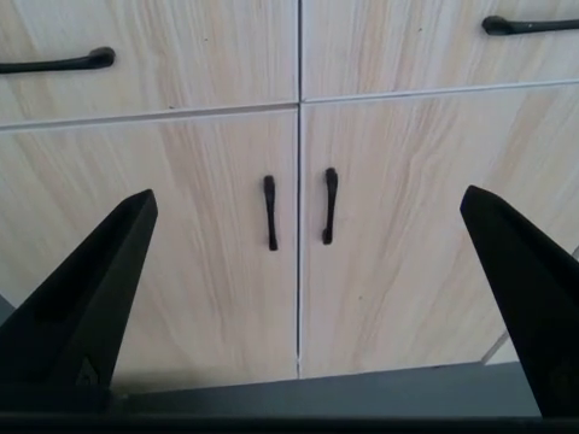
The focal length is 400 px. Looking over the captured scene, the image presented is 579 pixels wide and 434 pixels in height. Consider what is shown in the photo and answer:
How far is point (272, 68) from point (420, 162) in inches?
9.65

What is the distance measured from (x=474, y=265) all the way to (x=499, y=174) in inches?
10.02

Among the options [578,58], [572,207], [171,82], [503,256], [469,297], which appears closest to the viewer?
[503,256]

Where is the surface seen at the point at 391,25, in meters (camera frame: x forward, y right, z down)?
(0.367, 0.095, -0.180)

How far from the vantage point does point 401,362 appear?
111.9 cm

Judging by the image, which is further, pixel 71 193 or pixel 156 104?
pixel 71 193

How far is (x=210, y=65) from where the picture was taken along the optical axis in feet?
1.185

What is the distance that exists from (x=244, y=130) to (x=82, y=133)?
6.52 inches

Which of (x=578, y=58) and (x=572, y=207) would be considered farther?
(x=572, y=207)

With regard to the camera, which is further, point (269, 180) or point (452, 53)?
point (269, 180)

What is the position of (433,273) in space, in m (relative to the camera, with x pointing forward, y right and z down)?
(0.752, 0.273, 0.108)

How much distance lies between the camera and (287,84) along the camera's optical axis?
1.285ft

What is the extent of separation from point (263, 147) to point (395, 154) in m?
0.170

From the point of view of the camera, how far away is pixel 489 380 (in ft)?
3.349

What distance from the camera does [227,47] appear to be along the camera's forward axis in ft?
1.150

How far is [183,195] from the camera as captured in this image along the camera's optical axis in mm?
487

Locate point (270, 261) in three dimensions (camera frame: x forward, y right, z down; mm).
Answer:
(631, -33, 71)

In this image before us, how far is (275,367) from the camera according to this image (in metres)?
1.025

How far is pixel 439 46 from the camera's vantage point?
0.391m

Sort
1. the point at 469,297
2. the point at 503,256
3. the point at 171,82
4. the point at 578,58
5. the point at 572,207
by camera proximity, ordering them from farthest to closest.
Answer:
the point at 469,297 → the point at 572,207 → the point at 578,58 → the point at 171,82 → the point at 503,256

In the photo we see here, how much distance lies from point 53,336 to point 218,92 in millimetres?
347

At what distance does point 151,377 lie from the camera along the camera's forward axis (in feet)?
3.195

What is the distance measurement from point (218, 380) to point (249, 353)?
0.176 meters
